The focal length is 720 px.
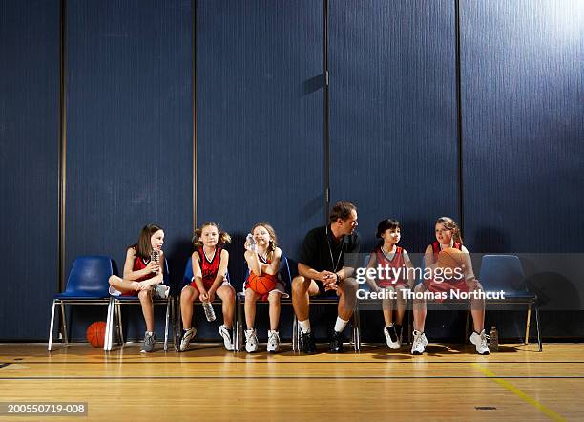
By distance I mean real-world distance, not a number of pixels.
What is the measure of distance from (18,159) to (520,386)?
4717 millimetres

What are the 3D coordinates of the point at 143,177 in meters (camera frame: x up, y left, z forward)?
(0.30, 1.33, 6.46)

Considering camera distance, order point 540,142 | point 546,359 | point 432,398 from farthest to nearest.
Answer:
1. point 540,142
2. point 546,359
3. point 432,398

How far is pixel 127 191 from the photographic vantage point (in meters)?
6.45

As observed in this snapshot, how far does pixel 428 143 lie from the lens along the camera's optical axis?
6.43 metres

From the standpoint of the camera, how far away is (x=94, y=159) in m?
6.47

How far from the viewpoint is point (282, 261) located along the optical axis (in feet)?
20.0

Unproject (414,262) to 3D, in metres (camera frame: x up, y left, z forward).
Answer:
(-0.45, -1.07, 6.30)

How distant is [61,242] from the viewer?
6.42 meters

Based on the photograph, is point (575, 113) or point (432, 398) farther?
point (575, 113)

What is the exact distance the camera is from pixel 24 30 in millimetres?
6531

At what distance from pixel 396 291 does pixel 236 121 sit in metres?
2.10

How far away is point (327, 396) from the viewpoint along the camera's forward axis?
3611 mm

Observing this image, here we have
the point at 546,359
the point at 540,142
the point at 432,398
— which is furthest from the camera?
the point at 540,142

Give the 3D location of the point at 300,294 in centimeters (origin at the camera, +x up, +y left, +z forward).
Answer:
(-63, -6, 546)

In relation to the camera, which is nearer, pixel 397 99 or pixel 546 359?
pixel 546 359

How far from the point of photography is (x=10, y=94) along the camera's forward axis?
651cm

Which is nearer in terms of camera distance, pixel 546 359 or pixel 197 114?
pixel 546 359

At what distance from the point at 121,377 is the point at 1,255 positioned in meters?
2.69

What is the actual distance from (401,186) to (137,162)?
7.77 feet

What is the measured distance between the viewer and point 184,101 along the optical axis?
6496 millimetres

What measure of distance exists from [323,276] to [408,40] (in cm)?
243

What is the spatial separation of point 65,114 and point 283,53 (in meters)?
2.04
